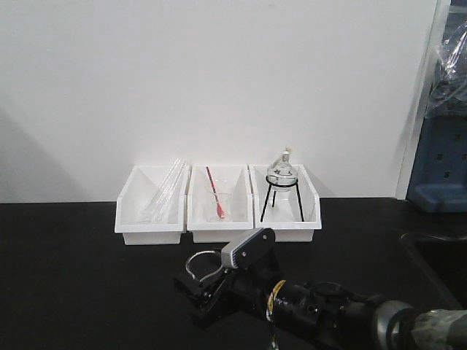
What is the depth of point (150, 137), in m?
0.97
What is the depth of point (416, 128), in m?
0.98
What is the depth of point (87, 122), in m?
0.96
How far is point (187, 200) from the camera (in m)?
0.85
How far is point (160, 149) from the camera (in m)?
0.99
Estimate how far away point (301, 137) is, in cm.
98.8
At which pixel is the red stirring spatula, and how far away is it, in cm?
(221, 214), 95.4 cm
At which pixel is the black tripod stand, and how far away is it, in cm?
(297, 181), 96.8 cm
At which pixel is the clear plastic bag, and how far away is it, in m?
(448, 92), 0.859 m
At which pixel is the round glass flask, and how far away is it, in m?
(282, 176), 0.915 m
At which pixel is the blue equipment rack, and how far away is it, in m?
(441, 187), 1.028 m
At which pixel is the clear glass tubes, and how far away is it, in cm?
(161, 212), 96.6 cm
